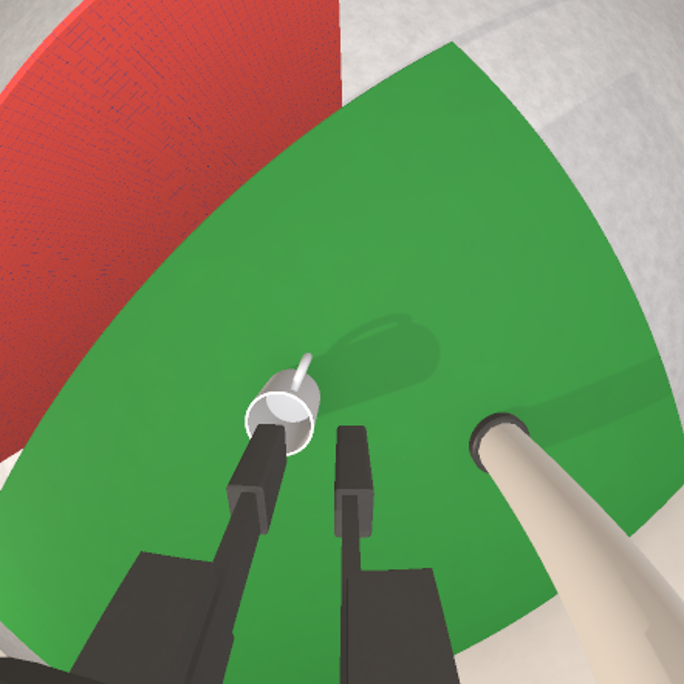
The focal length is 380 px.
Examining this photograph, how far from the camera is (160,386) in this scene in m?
0.490

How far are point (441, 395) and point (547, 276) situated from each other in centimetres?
22.1

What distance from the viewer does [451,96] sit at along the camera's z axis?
42.5cm

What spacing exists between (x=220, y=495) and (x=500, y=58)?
1546 mm

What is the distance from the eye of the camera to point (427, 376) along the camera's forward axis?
0.484 m

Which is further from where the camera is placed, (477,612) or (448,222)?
(477,612)

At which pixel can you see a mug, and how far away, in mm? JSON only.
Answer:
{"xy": [287, 406], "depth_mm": 488}

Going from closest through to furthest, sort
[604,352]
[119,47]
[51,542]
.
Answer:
1. [119,47]
2. [604,352]
3. [51,542]

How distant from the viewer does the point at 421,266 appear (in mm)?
463

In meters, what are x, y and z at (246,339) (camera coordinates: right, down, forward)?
(-0.123, -0.004, 0.479)

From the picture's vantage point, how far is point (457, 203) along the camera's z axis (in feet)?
1.474

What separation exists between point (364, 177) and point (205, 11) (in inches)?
14.25

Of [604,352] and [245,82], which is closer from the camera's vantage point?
[604,352]

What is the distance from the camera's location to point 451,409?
491 millimetres

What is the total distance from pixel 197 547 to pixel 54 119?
27.42 inches

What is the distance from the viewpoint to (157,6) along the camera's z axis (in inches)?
12.36

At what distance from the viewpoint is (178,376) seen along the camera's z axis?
1.600 ft

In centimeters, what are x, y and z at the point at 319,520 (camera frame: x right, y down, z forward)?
(-3.3, 26.6, 52.0)
